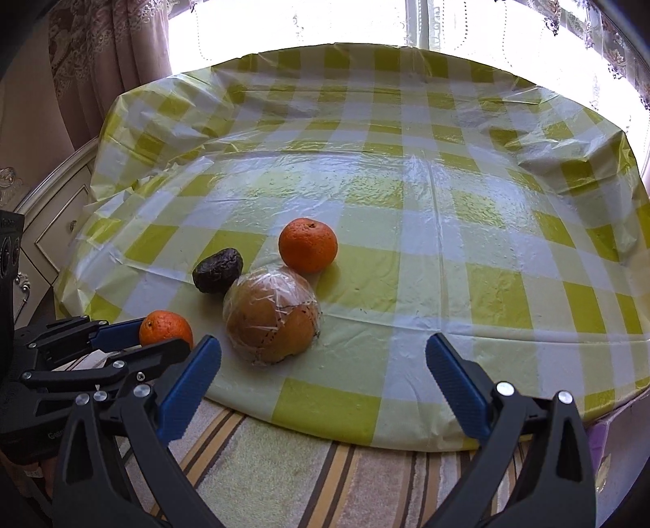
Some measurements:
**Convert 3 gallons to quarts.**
12 quarts

**Is the dark wrinkled fruit at (218, 264) at a shallower depth than the wrapped fruit at (273, 317)?**
Nope

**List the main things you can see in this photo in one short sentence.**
Two orange citrus fruits, a dark wrinkled fruit, a round item in clear plastic wrap, a checkered tablecloth, curtains and black gripper arms with blue pads are in view.

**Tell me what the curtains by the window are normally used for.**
Blocking light and giving privacy

**Please compare point (330, 200) and the table at (467, 260) and say which is nearer to the camera. Reply in plain English.**
In this photo, of point (330, 200) and the table at (467, 260), the one closer to the camera is the table at (467, 260).

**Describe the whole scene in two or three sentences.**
A table with a shiny green and white checkered cover stands in front of a bright, curtained window, with a few food items grouped on its left side. Black gripper arms with blue pads reach in from the bottom of the view. Striped fabric is visible below the table's edge.

